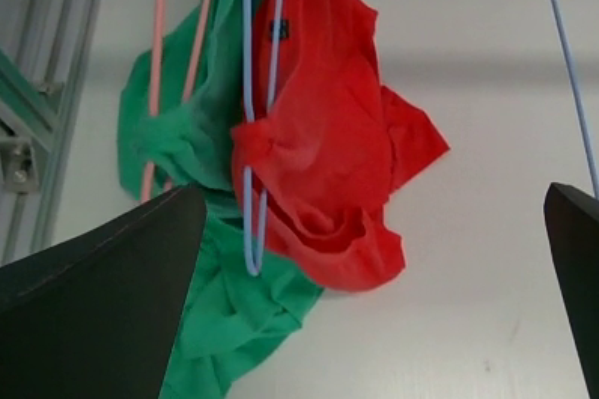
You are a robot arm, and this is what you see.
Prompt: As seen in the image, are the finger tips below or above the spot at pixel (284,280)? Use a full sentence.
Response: The finger tips appear above the spot at pixel (284,280) in the image.

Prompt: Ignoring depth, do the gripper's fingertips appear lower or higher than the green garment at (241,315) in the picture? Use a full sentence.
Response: In the picture, the gripper's fingertips appear higher than the green garment at (241,315).

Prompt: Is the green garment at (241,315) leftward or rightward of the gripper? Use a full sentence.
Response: With respect to the fingers, the green garment at (241,315) is located on the left.

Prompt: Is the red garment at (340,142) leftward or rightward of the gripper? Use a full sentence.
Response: With respect to the fingers, the red garment at (340,142) is located on the left.

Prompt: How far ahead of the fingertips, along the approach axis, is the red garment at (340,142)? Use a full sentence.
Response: Depth-wise, along the approach, the red garment at (340,142) lies in front of the fingers by 10.8 inches.

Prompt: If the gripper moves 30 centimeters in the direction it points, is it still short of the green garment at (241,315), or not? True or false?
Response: False

